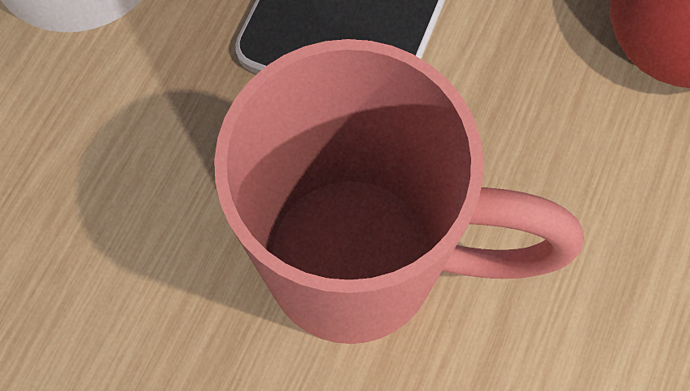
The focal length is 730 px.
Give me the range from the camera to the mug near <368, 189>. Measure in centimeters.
Approx. 28.6 centimetres

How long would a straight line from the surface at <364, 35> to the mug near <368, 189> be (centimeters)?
Approx. 6.5 centimetres

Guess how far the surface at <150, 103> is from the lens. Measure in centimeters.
Approx. 30.2 centimetres

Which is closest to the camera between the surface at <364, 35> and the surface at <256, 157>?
The surface at <256, 157>

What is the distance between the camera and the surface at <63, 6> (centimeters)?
Approx. 29.4 centimetres

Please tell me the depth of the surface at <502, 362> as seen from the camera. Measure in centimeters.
Approx. 26.9 centimetres

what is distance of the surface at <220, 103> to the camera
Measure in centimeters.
Approx. 30.2 centimetres

